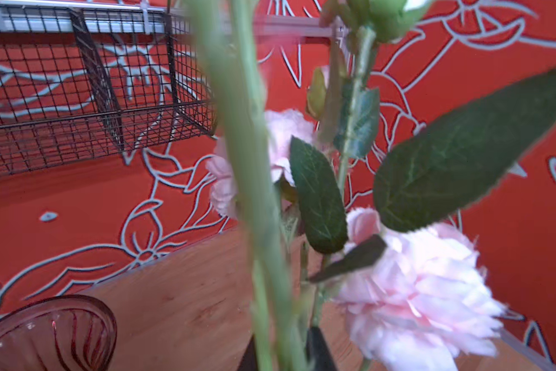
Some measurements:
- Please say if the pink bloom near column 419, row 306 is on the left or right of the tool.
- right
